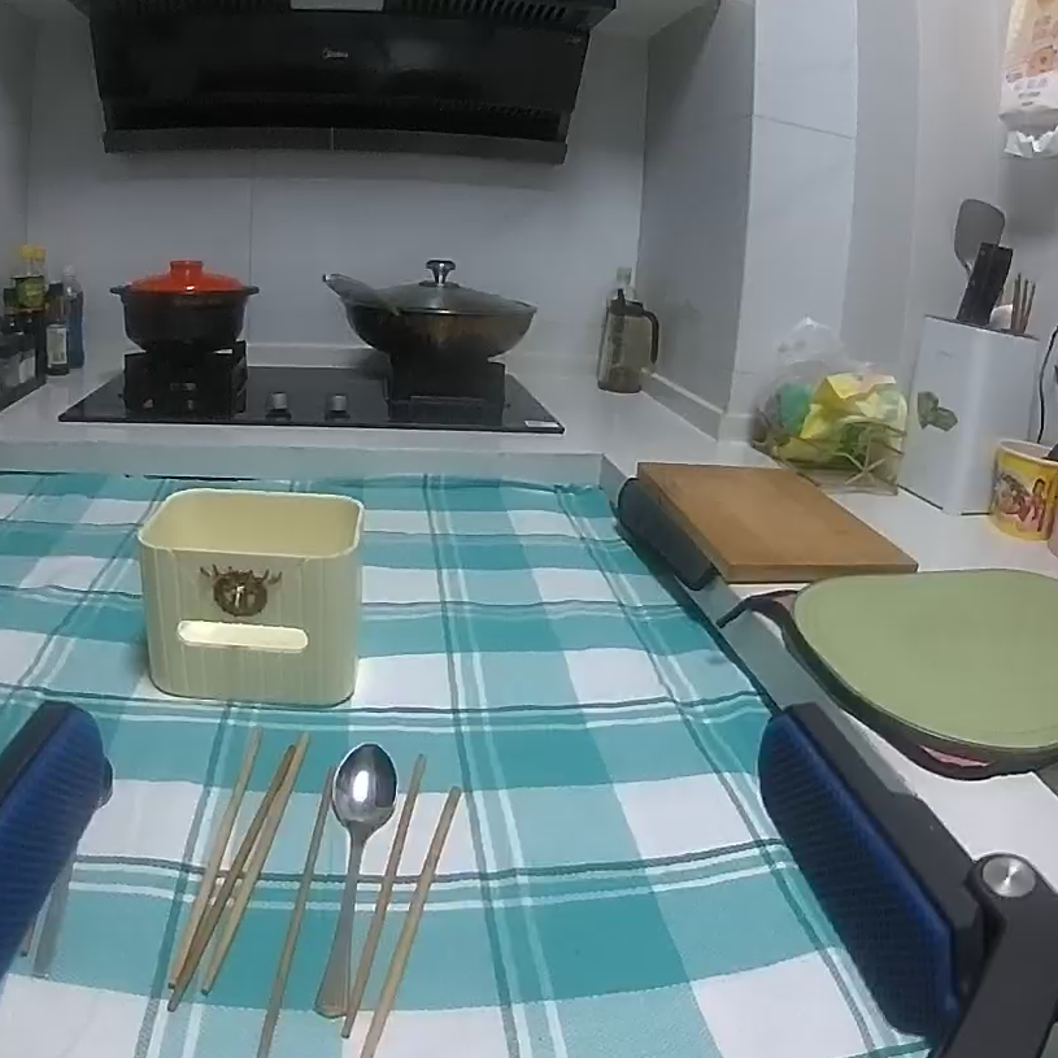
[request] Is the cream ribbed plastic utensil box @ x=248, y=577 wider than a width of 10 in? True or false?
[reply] false
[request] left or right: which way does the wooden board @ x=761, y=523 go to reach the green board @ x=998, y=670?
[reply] right
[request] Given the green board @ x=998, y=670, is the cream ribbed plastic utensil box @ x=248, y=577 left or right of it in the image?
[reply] left
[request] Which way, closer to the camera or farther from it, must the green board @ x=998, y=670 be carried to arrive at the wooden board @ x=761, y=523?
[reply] farther
